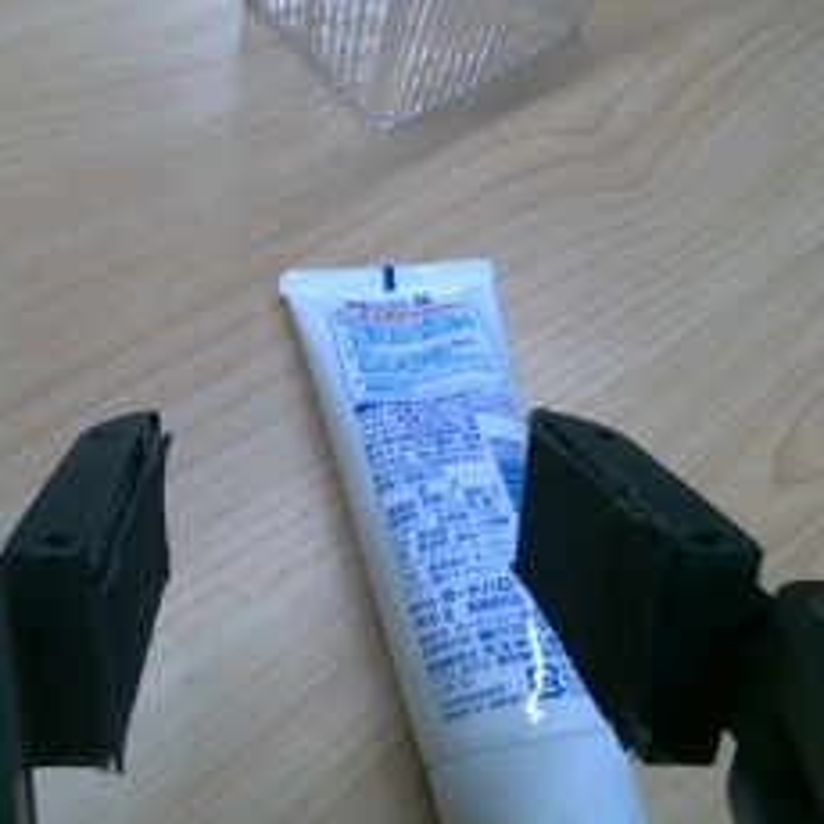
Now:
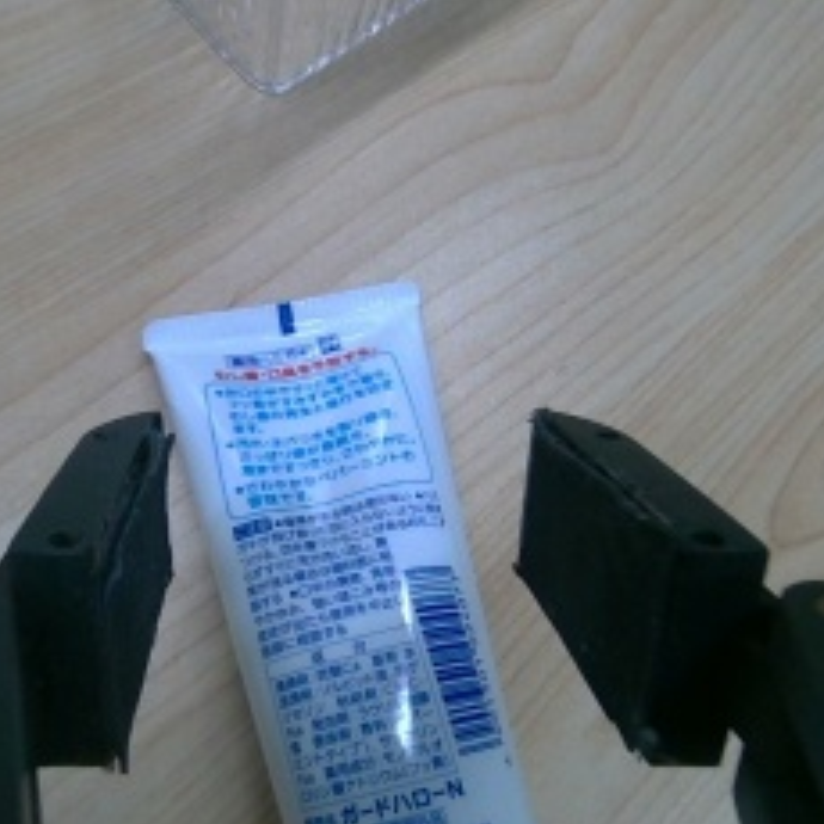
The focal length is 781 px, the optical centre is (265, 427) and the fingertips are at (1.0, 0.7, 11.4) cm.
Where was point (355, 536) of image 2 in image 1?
[449, 414]
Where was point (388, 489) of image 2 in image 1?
[473, 387]
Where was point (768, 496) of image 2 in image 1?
[773, 445]
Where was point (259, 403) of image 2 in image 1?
[370, 331]
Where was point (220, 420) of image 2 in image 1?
[341, 338]
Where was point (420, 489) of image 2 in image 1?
[498, 391]
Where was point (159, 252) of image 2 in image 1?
[289, 230]
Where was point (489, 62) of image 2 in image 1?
[547, 118]
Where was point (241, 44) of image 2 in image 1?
[357, 92]
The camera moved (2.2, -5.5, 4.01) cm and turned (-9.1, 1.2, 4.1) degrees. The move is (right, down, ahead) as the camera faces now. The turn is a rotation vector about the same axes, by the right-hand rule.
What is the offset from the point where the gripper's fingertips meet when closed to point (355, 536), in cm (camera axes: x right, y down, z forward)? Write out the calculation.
Same point in image 1: (449, 414)
Lens distortion: small
With the camera's turn undone = (449, 414) rotated by (9.1, -1.2, -4.1) degrees = (429, 276)
Disparity in y = 276 - 536 = -260 px
Pixels from centre = 276 - 427 = -151 px
Depth = (focal length × move down - pixels from centre × move ahead) / disparity = (781 × (-5.5) - (-151) × 4.01) / (-260) = (-4295.5 - (-605.51)) / (-260) = -3689.99 / (-260) = 14.2 cm
Right of the camera = (x - centre x) × depth / focal length = (355 - 265) × 14.2 / 781 = 1.6 cm
Down from the camera = (y - centre y) × depth / focal length = (536 - 427) × 14.2 / 781 = 2.0 cm
Offset = (right, down, depth) - fingertips = (1.6, 2.0, 14.2) - (1.0, 0.7, 11.4) = (0.6, 1.3, 2.8) cm
If I closed now, would that point be between the fingertips? no
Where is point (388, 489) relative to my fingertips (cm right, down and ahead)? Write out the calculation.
Same point in image 1: (473, 387)
Lens distortion: small
With the camera's turn undone = (473, 387) rotated by (9.1, -1.2, -4.1) degrees = (452, 247)
Disparity in y = 247 - 489 = -242 px
Pixels from centre = 247 - 427 = -180 px
Depth = (focal length × move down - pixels from centre × move ahead) / disparity = (781 × (-5.5) - (-180) × 4.01) / (-242) = (-4295.5 - (-721.8)) / (-242) = -3573.7 / (-242) = 14.8 cm
Right of the camera = (x - centre x) × depth / focal length = (388 - 265) × 14.8 / 781 = 2.3 cm
Down from the camera = (y - centre y) × depth / focal length = (489 - 427) × 14.8 / 781 = 1.2 cm
Offset = (right, down, depth) - fingertips = (2.3, 1.2, 14.8) - (1.0, 0.7, 11.4) = (1.3, 0.5, 3.4) cm
If I closed now, would that point be between the fingertips? no
